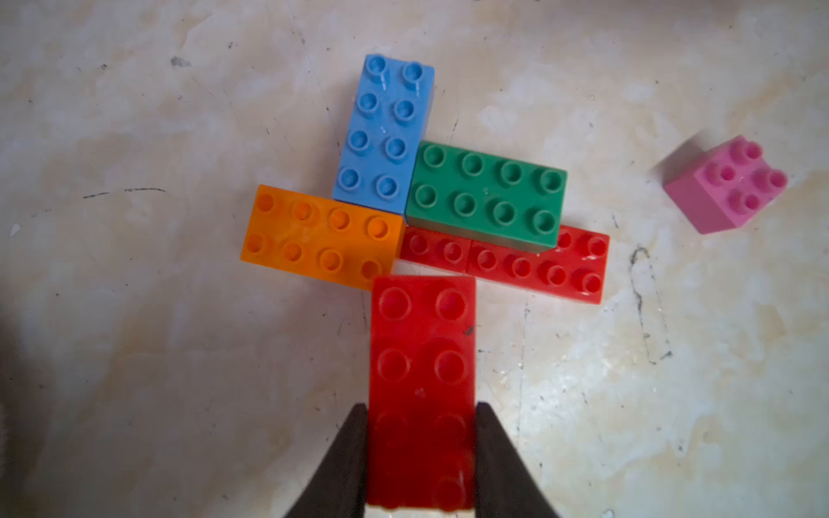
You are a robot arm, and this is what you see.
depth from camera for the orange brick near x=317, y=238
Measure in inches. 4.7 inches
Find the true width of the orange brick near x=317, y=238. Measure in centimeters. 3.0 centimeters
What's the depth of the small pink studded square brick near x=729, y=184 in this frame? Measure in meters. 0.134 meters
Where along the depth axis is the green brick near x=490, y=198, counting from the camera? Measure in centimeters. 12.1 centimeters
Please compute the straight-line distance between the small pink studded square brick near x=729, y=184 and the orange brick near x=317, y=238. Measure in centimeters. 18.8 centimeters
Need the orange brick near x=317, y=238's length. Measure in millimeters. 63 millimeters
